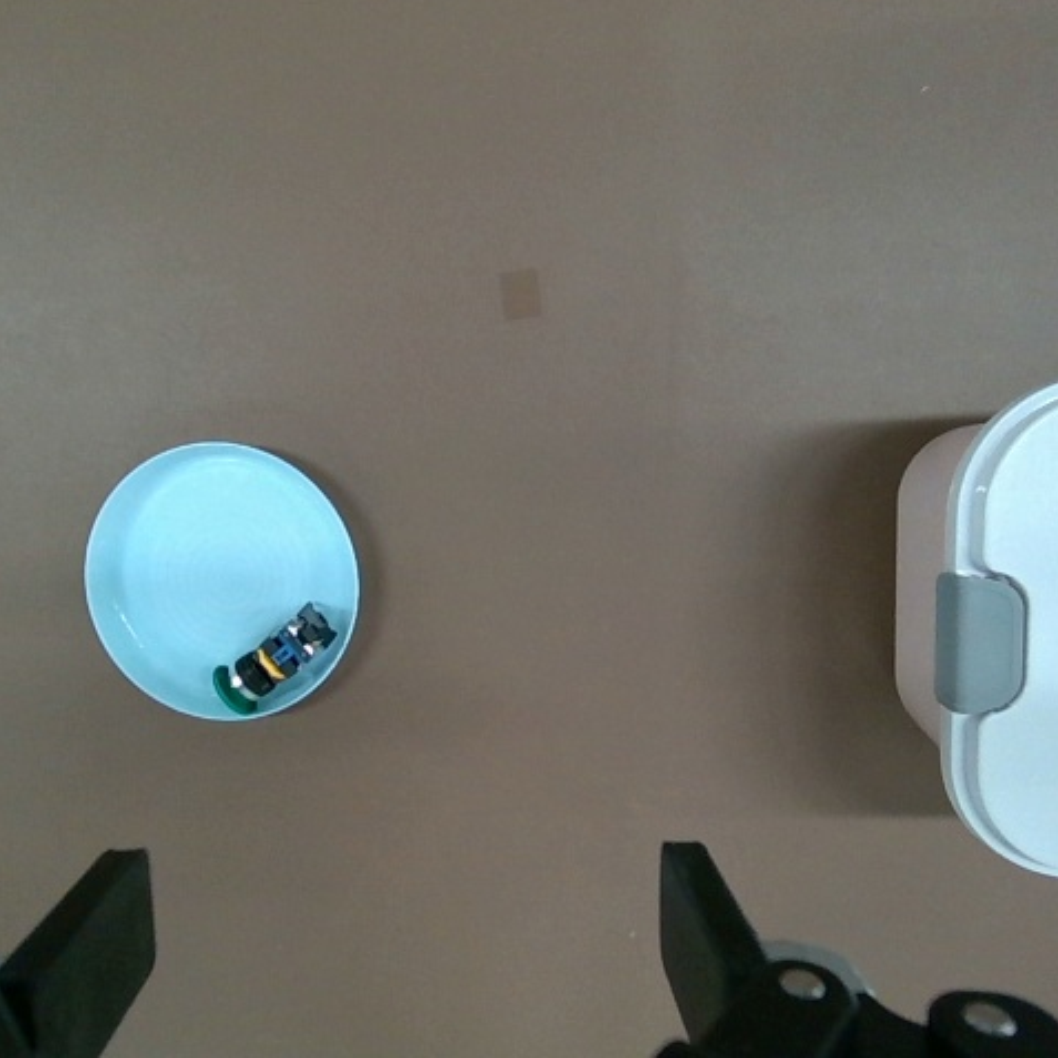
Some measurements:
Before I do anything, I need to know how wide the light blue plate is. [cm] Roughly is fine. Answer in a sentence.
Answer:
Edge to edge, the light blue plate spans 19 centimetres.
distance from camera to the light blue plate (cm)? Roughly is fine. Answer in a sentence.
Answer:
The depth of the light blue plate is 58 centimetres.
